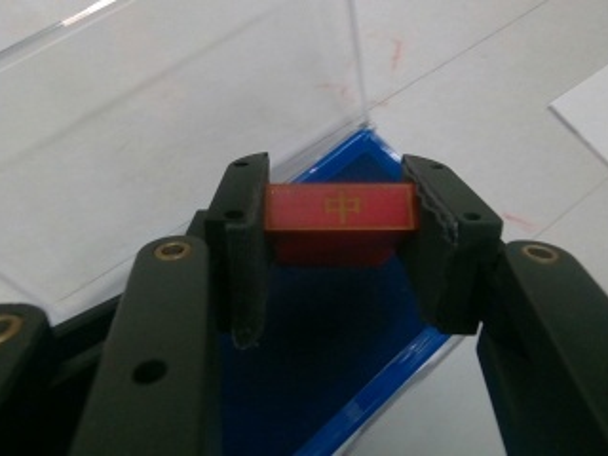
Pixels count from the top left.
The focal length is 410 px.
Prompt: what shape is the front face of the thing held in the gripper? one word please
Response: rectangle

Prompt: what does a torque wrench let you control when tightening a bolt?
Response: how much turning force you apply

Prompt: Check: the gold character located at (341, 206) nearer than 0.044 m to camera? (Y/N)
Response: N

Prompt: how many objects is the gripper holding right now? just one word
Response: one

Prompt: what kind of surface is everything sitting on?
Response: it's a pale, whitish surface with thin lines and a few reddish marks.

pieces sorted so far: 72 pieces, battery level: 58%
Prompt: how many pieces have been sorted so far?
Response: 72 pieces

